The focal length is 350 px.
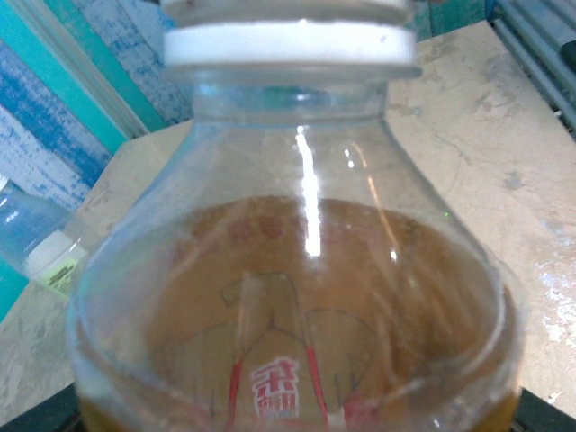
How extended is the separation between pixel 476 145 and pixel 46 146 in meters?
0.67

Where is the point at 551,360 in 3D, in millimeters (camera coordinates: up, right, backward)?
(-89, 162, -215)

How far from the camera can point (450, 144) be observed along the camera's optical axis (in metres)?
0.37

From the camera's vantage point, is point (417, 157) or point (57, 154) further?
point (57, 154)

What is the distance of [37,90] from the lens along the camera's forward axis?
24.24 inches

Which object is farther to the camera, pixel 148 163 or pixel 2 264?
pixel 148 163

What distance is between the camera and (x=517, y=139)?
0.34m

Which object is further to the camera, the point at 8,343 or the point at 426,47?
the point at 426,47

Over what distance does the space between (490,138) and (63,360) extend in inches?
20.22

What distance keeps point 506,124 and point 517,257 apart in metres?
0.16

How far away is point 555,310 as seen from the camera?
0.759 ft

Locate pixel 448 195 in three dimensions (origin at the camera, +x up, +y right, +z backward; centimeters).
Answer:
(1.9, 14.9, -32.8)

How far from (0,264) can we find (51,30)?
43.2 centimetres

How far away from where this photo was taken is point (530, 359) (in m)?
0.22

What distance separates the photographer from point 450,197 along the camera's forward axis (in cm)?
32.6

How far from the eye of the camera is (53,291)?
300 millimetres

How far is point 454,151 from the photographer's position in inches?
14.25
